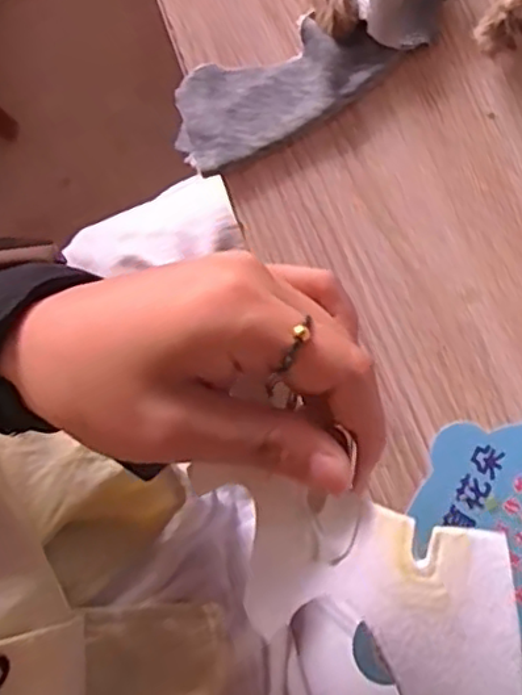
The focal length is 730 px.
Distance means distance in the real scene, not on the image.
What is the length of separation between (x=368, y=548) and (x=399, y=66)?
0.747ft

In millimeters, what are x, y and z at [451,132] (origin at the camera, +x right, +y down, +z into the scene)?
(90, -102, 331)

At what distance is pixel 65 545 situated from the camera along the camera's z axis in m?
0.386

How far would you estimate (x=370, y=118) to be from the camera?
334 mm

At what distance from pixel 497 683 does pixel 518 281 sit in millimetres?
179

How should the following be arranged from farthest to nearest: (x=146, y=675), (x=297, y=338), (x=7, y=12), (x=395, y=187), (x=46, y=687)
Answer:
(x=7, y=12), (x=146, y=675), (x=395, y=187), (x=46, y=687), (x=297, y=338)

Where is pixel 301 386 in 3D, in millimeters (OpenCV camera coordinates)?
(12, 11, 210)

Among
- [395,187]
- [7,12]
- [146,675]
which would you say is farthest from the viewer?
[7,12]

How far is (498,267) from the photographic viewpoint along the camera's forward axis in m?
0.324

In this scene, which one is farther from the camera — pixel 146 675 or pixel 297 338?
pixel 146 675

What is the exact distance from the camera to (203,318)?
206 mm

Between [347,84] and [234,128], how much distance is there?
57 millimetres

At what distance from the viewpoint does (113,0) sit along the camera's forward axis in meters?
1.276

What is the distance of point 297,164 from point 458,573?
204 millimetres

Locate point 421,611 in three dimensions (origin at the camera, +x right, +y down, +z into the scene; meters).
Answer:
(0.044, 0.071, 0.205)

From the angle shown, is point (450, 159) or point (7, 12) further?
point (7, 12)

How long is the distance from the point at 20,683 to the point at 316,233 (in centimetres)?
21.0

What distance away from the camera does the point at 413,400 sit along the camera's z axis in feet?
1.068

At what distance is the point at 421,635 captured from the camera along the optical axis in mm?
207

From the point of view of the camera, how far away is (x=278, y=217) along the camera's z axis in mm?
337

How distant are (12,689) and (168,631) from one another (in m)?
0.134

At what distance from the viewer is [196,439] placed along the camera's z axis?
8.39 inches

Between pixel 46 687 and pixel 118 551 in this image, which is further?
pixel 118 551
